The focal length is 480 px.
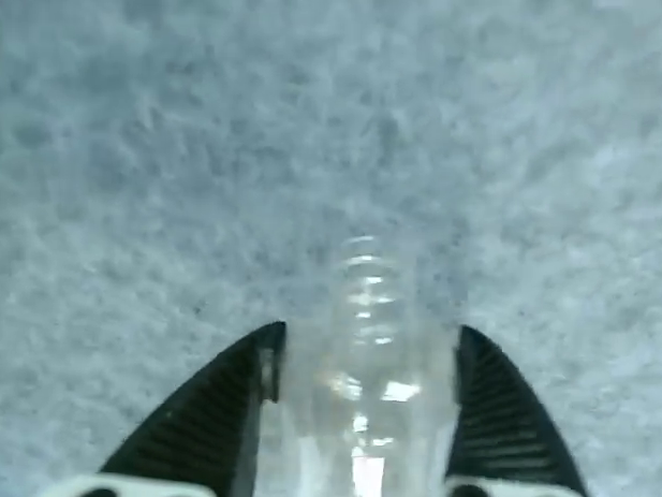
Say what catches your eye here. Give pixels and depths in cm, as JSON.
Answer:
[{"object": "held bottle", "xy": [368, 315], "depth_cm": 12.7}]

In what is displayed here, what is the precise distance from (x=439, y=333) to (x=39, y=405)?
0.134 metres

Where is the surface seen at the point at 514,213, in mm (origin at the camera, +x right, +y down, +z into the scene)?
(42, -8, 109)

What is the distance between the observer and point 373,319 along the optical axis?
0.415 feet

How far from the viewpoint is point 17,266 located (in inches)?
5.26

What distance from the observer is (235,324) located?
13.5cm

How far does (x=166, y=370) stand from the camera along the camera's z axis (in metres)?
0.148

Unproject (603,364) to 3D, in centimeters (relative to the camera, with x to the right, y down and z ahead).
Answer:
(7.2, 3.1, 12.7)

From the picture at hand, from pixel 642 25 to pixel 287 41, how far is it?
0.067m

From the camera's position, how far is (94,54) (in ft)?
0.337

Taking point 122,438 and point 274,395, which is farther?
point 122,438

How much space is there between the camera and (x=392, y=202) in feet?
0.364

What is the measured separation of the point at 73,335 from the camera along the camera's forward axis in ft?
0.473

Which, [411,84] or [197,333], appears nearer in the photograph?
[411,84]

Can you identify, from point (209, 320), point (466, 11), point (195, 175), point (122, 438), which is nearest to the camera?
point (466, 11)

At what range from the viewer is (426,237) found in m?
0.114

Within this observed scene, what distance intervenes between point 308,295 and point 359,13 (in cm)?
6.8

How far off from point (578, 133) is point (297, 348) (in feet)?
0.279
